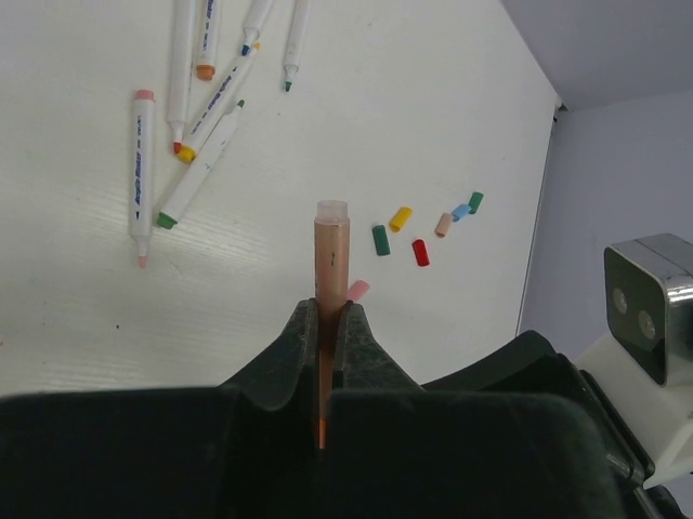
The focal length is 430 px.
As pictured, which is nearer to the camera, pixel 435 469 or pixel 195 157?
pixel 435 469

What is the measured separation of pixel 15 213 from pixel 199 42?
16.0cm

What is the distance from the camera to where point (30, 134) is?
230 mm

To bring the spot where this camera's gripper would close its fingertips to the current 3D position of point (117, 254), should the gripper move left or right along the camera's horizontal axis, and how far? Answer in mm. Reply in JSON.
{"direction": "left", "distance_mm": 140}

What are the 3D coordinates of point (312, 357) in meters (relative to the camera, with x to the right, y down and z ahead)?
(-0.008, 0.021, 0.096)

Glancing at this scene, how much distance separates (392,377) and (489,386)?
0.344 ft

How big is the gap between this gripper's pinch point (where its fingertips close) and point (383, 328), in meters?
0.309

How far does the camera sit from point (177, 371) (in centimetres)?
29.7

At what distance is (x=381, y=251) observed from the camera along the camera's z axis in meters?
0.432

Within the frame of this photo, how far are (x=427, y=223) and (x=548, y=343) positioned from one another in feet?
1.084

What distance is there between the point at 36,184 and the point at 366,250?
0.892ft

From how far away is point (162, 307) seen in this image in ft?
0.943

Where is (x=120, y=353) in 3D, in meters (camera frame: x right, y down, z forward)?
(-0.147, 0.056, 0.270)

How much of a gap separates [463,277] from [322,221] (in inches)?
18.33

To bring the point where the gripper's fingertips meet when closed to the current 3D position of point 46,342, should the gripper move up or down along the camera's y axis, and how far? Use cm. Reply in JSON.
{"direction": "down", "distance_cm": 2.8}

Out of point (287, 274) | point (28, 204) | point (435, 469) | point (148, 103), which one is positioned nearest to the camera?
point (435, 469)

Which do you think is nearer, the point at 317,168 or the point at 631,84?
the point at 317,168

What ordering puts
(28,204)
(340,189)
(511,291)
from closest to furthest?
(28,204) → (340,189) → (511,291)

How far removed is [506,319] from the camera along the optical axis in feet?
2.153

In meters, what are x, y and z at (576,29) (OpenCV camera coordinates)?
(0.324, -0.338, 0.599)

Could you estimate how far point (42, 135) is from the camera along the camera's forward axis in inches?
9.20

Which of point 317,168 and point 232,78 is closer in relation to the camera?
point 232,78

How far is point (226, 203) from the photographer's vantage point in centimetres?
31.5

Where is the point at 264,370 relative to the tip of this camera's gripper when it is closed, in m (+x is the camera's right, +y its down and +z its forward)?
(-0.011, 0.005, -0.063)

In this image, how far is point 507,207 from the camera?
0.633 m

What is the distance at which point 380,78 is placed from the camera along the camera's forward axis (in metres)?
0.421

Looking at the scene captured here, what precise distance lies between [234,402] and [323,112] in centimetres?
36.5
